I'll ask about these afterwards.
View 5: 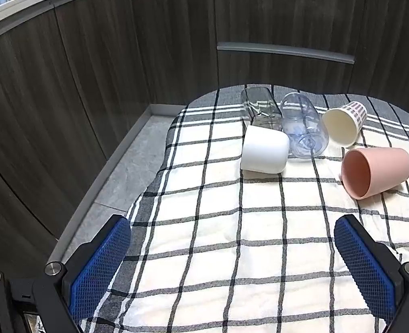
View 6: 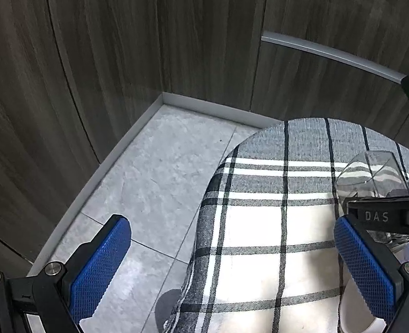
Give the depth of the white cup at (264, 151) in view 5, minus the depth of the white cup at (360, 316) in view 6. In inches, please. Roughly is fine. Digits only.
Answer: 8
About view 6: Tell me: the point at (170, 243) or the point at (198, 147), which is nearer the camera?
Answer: point at (170, 243)
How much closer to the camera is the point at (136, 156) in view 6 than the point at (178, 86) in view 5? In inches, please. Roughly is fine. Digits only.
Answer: 9
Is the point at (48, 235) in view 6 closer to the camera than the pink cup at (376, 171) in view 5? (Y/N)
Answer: N
